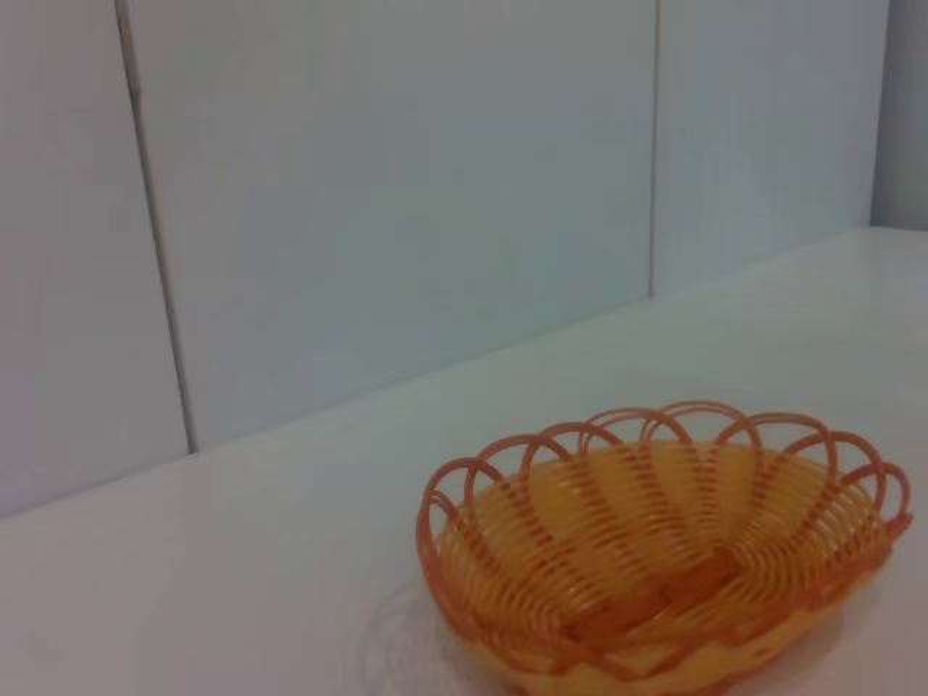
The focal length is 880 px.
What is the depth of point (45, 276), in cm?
39.2
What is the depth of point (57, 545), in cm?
38.9
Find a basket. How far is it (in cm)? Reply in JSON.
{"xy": [660, 557], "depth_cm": 32.8}
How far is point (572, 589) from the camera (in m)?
0.311
